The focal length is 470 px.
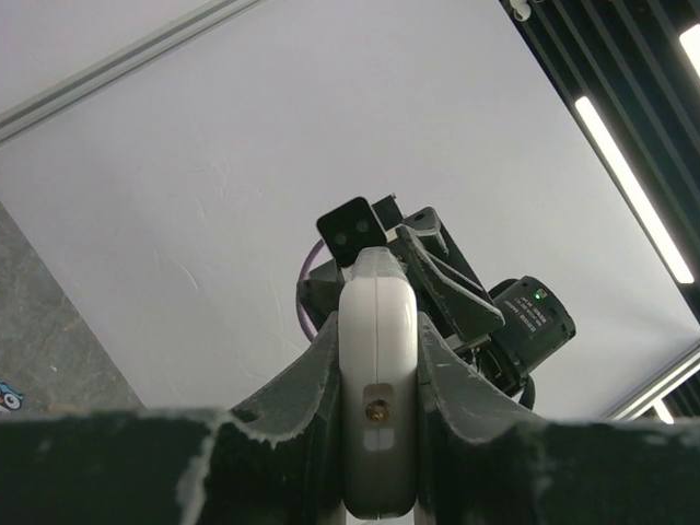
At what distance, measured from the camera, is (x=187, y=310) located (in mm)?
828

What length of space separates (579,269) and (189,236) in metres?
0.723

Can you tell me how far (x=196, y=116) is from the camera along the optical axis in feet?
2.752

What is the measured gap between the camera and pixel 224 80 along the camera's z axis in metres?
0.844

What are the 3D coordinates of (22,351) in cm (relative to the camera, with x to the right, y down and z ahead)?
(-39.2, 10.7, 59.6)

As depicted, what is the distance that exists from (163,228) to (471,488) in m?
0.848

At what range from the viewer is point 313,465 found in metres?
0.075

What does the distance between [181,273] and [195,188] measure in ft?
0.487

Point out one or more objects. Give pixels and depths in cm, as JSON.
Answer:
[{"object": "remote control", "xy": [380, 439], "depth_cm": 9.3}]

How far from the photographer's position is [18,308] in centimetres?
64.1

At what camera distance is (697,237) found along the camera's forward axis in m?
2.211

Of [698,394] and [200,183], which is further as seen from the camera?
[698,394]

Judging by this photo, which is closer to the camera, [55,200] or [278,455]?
[278,455]

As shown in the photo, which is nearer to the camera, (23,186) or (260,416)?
(260,416)

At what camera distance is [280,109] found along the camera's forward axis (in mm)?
850

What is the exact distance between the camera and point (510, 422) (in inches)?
2.74

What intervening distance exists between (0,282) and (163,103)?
14.95 inches

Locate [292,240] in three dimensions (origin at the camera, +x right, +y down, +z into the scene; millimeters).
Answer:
(-99, -39, 846)
